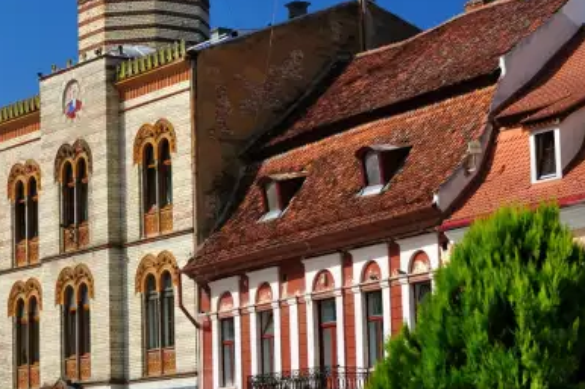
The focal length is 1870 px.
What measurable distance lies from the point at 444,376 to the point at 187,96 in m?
32.2

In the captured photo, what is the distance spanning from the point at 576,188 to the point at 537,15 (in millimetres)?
7942

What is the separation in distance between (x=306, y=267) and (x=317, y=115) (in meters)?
4.87

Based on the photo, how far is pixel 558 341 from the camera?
38.0 feet

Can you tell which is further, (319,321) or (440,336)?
(319,321)

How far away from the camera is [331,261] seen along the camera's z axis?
38.5 m

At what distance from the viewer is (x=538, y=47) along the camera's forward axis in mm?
36613

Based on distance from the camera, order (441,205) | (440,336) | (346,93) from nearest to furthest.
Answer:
(440,336) → (441,205) → (346,93)

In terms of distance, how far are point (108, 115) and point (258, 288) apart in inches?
296

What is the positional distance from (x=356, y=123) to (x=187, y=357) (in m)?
7.05

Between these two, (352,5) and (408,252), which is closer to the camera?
(408,252)

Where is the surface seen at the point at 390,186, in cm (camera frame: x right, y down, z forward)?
(194, -15, 3748)

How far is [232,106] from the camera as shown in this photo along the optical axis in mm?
44216

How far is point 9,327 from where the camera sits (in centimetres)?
4924

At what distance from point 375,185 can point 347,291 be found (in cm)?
223

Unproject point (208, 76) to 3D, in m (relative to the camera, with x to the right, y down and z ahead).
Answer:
(-1.97, -2.78, 43.81)

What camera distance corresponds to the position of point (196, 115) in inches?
1710

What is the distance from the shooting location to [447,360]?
470 inches

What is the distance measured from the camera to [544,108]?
33.4 metres

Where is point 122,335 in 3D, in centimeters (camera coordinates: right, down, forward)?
(-413, 342, 4518)

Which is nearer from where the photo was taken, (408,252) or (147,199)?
(408,252)

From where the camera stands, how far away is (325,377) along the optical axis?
38023mm

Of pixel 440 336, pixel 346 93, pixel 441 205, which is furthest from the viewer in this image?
pixel 346 93
